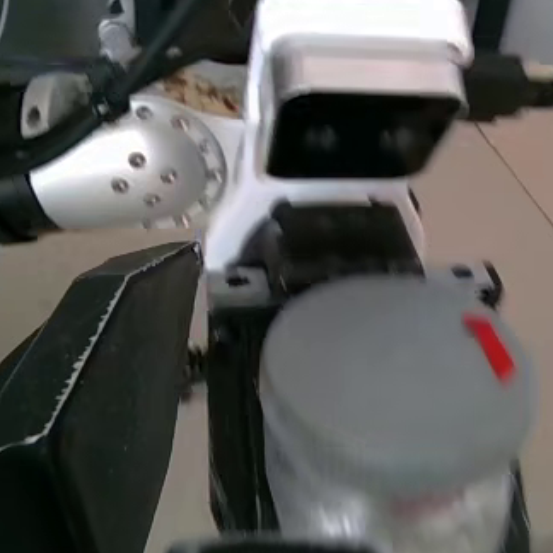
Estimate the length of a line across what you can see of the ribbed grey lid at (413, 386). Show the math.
True size ≈ 4.3 cm
Edge pixels: (260, 386), (531, 386)
Size in pixels = 531 − 260 = 271 px
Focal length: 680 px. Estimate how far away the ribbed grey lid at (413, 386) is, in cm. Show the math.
Depth = focal length × true size / size in pixels = 680 × 4.3 / 271 = 10.8 cm
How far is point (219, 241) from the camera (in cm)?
18.9
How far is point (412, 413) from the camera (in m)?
0.10
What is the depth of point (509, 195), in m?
0.57
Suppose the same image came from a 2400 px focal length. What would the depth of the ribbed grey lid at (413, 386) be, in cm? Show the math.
Depth = focal length × true size / size in pixels = 2400 × 4.3 / 271 = 38.1 cm
